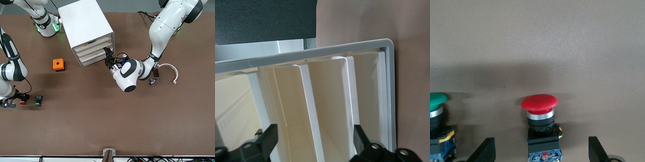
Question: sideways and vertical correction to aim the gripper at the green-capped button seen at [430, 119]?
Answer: 0.109 m to the left, 0.024 m up

